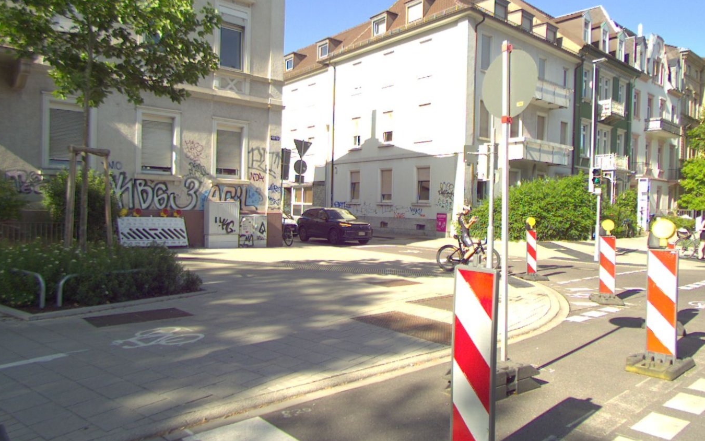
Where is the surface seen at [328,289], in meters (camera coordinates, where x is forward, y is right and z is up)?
(9.34, -0.44, -1.20)

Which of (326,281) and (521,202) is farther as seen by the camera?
(521,202)

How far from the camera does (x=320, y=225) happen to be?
2400 centimetres

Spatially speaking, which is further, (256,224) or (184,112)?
(256,224)

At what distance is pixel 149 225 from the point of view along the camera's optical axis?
15754 mm

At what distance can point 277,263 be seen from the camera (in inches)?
515

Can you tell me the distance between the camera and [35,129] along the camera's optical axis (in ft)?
45.5

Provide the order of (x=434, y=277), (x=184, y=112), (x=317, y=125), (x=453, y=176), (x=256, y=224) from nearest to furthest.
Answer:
(x=434, y=277) < (x=184, y=112) < (x=256, y=224) < (x=453, y=176) < (x=317, y=125)

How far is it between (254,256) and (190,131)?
206 inches

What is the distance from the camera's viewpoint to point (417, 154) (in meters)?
29.9

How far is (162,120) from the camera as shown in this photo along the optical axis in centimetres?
1644

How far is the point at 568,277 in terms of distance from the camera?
12712 mm

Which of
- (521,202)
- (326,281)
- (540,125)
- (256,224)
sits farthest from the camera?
(540,125)

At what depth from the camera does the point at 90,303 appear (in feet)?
23.3

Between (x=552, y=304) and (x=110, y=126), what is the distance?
1296 centimetres

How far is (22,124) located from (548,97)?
26.8 metres

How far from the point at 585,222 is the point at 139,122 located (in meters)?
20.6

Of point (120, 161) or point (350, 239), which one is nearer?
point (120, 161)

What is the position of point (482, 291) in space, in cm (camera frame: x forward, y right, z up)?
(998, 248, -129)

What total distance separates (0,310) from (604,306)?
29.8 ft

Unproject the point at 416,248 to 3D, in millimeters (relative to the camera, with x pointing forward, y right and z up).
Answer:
(20556, 2509, -1060)

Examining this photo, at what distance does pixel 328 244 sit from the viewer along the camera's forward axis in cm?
2148

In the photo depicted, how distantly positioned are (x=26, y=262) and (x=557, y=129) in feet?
107
